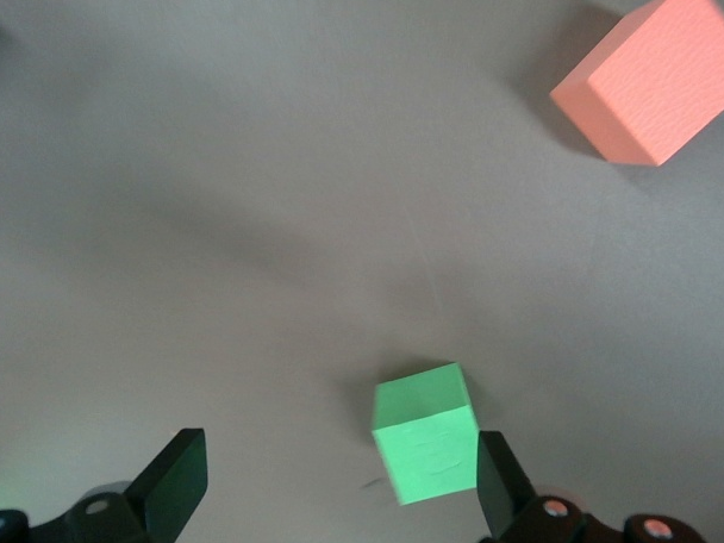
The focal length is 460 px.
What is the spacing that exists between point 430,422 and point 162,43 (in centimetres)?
29.1

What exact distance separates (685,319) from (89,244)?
424mm

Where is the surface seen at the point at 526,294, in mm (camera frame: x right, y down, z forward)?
(115, 16, 319)

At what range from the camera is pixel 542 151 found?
29.4 centimetres

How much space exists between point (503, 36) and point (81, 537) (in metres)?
0.306

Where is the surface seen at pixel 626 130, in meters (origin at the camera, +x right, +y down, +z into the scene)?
(0.134, -0.072, 0.232)

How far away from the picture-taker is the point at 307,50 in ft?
0.950

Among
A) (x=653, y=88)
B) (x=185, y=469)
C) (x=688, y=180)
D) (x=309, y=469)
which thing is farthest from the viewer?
(x=309, y=469)

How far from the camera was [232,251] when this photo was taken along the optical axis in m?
0.326

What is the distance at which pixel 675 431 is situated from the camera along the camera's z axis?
1.104 ft

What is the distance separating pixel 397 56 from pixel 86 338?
0.303 meters

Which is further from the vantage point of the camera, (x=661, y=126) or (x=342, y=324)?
(x=342, y=324)

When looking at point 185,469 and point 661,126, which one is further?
point 661,126

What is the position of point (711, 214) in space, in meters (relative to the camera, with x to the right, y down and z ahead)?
(0.229, -0.037, 0.296)

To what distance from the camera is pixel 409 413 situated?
0.961 feet

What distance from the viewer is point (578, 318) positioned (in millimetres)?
320

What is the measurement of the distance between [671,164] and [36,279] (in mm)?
447

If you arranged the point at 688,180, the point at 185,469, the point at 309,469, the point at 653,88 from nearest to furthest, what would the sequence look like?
1. the point at 185,469
2. the point at 653,88
3. the point at 688,180
4. the point at 309,469

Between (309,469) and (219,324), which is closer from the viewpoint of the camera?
(219,324)

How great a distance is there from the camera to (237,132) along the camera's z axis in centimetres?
30.5

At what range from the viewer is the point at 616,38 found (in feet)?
0.789

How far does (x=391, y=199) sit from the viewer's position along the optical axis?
1.014 feet

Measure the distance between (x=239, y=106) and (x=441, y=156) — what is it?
13.4 centimetres
